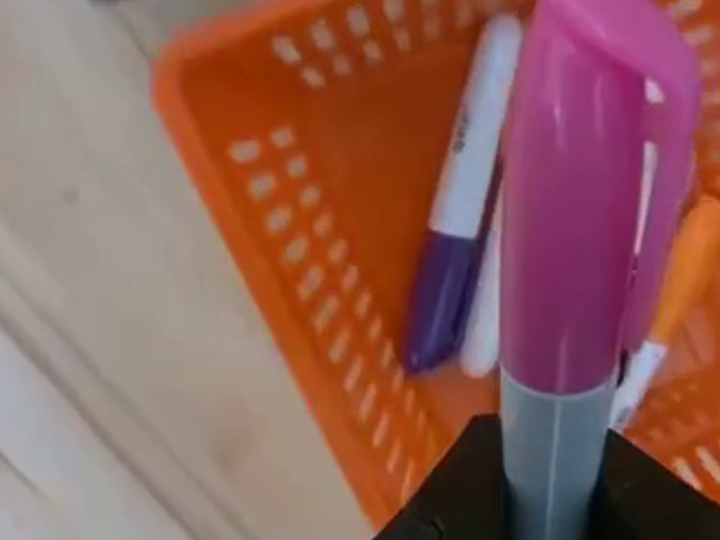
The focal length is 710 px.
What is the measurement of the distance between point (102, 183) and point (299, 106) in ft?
0.171

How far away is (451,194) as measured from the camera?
167 mm

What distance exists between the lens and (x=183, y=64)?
121 millimetres

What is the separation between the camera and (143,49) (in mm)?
175

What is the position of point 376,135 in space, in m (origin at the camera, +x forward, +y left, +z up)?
(0.176, -0.005, 0.032)

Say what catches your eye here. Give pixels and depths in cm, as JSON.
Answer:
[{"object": "basket", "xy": [312, 161], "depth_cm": 17.4}, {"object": "pink marker", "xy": [574, 249], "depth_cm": 6.1}]

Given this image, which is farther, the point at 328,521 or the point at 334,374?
the point at 328,521

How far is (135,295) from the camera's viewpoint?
18.8cm

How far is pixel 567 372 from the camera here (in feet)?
0.219

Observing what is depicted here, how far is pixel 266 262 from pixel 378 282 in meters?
0.055

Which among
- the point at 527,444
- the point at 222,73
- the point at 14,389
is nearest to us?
the point at 527,444

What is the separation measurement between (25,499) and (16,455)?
0.51 inches

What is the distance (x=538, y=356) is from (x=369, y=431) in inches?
3.52

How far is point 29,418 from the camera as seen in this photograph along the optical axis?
0.647 feet

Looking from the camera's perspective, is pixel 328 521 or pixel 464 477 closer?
pixel 464 477

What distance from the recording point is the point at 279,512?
0.655 feet

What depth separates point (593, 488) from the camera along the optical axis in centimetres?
7.8

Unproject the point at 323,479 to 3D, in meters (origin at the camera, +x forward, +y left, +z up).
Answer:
(0.197, 0.009, -0.058)
